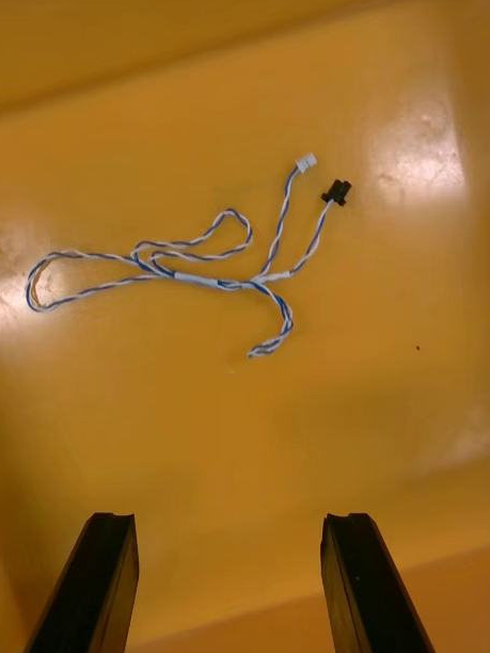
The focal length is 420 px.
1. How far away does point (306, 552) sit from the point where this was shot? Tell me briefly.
Looking through the camera, point (306, 552) is about 21.2 cm away.
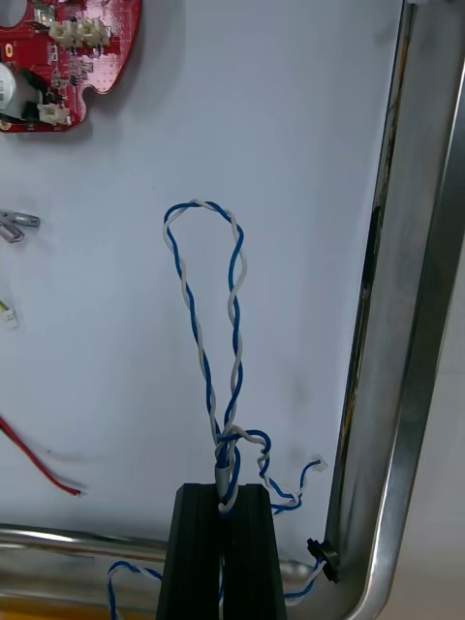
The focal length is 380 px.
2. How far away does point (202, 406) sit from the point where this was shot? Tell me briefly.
Looking through the camera, point (202, 406) is about 18.2 cm away.
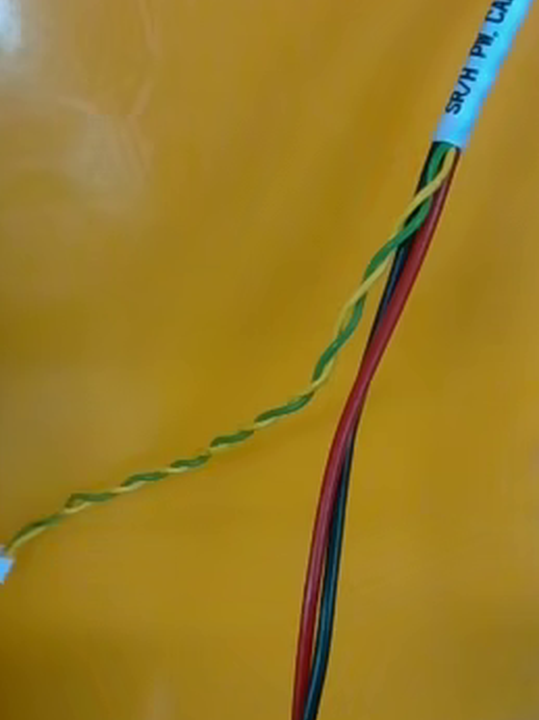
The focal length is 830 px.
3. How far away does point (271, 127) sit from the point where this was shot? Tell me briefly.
Looking through the camera, point (271, 127) is about 12.4 cm away.
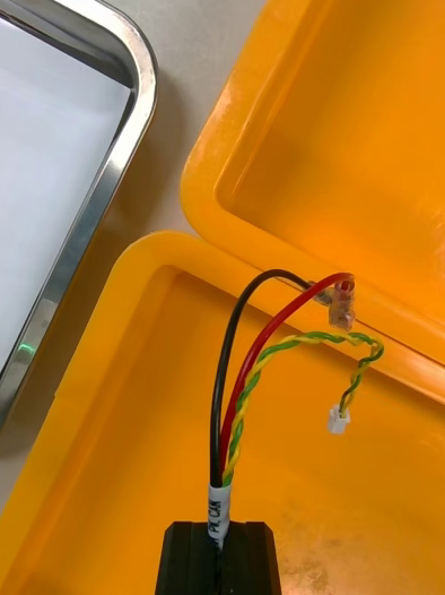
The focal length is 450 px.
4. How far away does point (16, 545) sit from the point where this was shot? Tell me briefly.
Looking through the camera, point (16, 545) is about 20.8 cm away.
